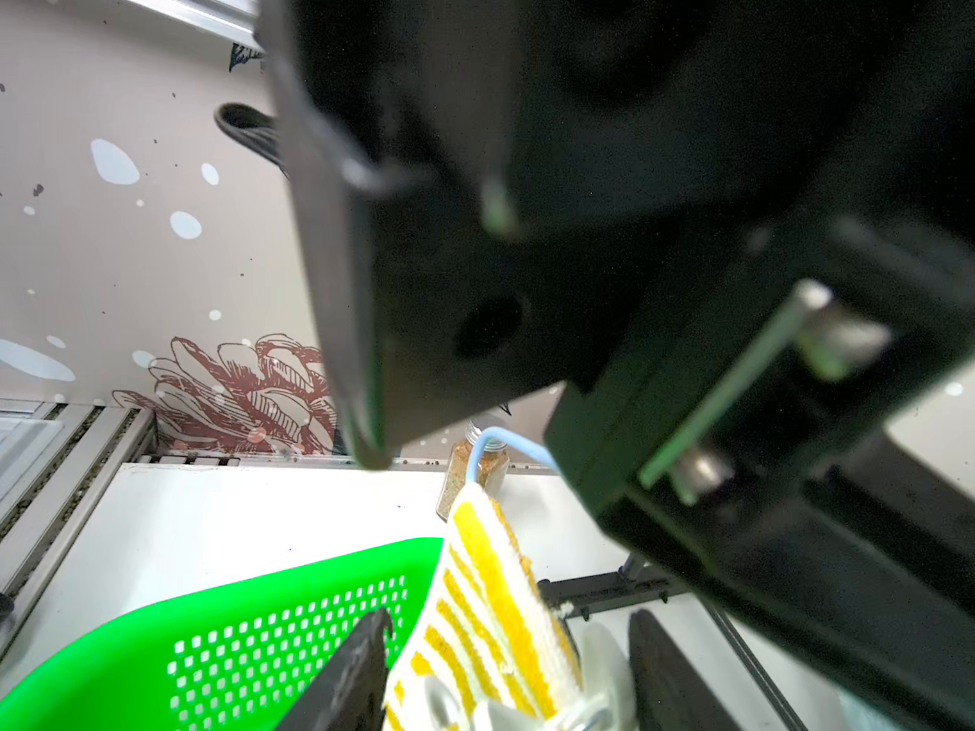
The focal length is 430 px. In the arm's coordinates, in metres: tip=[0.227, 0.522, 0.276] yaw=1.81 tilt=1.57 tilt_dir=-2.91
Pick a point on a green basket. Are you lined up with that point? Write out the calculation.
Green basket: pixel (175, 687)
Going straight down, the gripper lands: below the picture
Error right in the picture ~ -0.126 m
Error up in the picture ~ 0.078 m
Picture right, in the arm's axes = (cos(yaw), sin(yaw)) = (cos(1.81), sin(1.81)) = (-0.237, 0.972)
Picture up, in the arm's axes = (-sin(yaw), cos(yaw)) = (-0.972, -0.237)
Move = error right * picture right + error up * picture up = -0.126 * (-0.237, 0.972) + 0.078 * (-0.972, -0.237) = (-0.046, -0.141) m
New position = tip + move = (0.227, 0.522) + (-0.046, -0.141) = (0.181, 0.381) m
Length of the move = sqrt((-0.046)**2 + (-0.141)**2) = 0.148 m
Lined up (within 0.02 m)? 0.148 >= 0.02, so no
